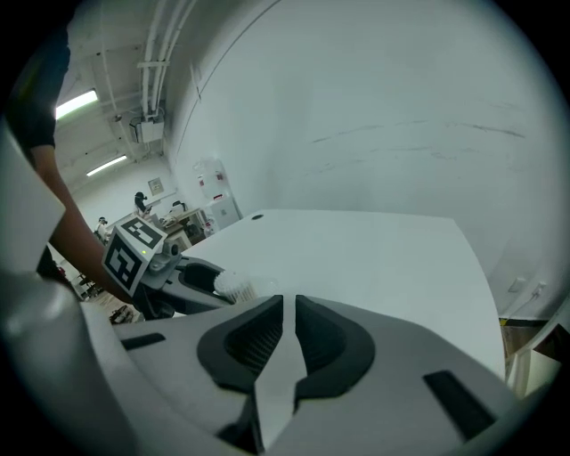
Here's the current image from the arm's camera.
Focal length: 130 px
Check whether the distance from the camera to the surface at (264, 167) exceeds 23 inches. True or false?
true

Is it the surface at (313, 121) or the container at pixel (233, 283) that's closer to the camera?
the container at pixel (233, 283)

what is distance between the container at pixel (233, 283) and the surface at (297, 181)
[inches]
approximately 30.1 inches

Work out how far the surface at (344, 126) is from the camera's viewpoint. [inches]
approximately 19.6 inches

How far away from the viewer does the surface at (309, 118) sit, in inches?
approximately 22.5 inches

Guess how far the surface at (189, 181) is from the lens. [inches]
approximately 100.4 inches

